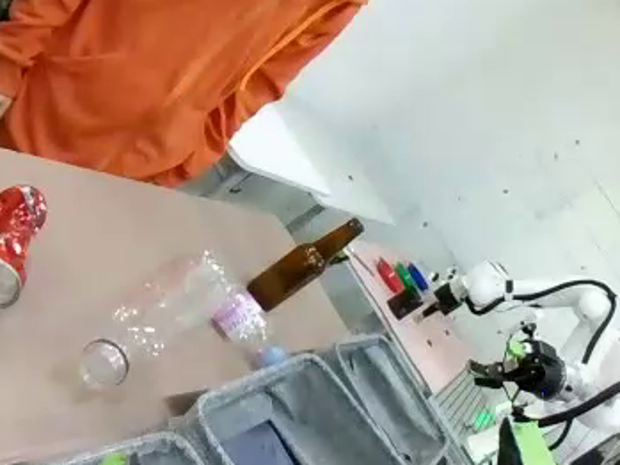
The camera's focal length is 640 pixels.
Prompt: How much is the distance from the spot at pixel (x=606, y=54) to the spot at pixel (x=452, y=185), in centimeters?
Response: 108.6 cm

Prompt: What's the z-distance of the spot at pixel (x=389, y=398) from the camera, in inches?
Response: 41.7 in

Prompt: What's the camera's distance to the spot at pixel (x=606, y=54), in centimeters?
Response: 301.3 cm

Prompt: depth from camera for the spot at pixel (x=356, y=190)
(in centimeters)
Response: 271.2 cm

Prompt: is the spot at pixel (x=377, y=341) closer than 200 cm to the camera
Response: yep

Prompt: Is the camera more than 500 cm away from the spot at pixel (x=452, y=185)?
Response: nope

